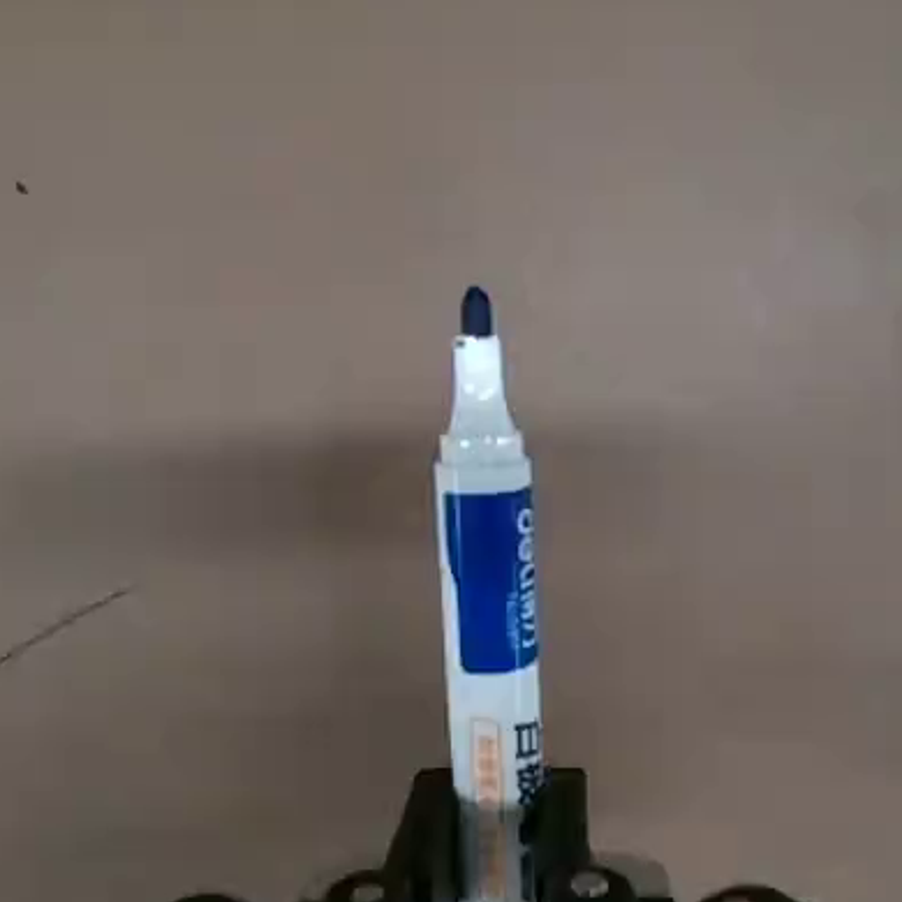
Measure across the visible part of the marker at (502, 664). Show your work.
Actual span ~ 1.3 cm
Opposite edges: (448, 668), (538, 663)
Span in the image = sqrt((538 - 448)**2 + (668 - 663)**2) = 90 px
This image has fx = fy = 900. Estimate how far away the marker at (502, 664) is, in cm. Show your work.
Distance from the camera = focal length * actual span / span in the image = 900 * 1.3 / 90 = 13.0 cm
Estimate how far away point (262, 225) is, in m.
0.224
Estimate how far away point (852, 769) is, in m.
0.237
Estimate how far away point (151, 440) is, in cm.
23.0
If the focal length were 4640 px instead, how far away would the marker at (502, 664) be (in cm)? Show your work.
Distance from the camera = focal length * actual span / span in the image = 4640 * 1.3 / 90 = 67.0 cm
